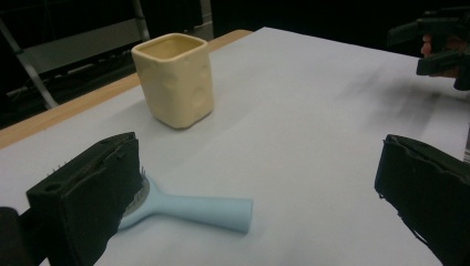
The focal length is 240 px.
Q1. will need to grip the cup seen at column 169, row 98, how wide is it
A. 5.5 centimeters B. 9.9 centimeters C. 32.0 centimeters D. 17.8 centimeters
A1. B.

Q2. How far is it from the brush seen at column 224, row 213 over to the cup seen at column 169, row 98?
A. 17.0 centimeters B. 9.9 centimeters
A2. A.

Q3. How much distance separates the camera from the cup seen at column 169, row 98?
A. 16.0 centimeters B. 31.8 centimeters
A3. B.

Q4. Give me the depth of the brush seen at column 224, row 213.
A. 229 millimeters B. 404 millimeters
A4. A.

